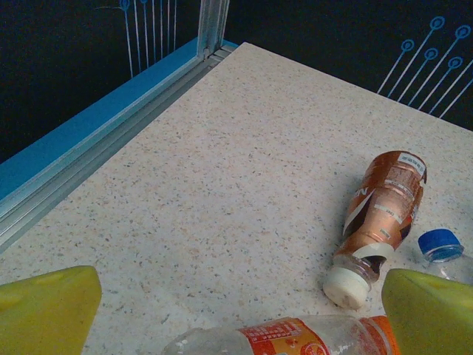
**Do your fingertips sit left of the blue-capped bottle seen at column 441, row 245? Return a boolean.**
true

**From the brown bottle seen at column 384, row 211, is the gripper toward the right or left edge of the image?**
left

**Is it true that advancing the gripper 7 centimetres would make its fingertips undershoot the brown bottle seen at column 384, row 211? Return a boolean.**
true

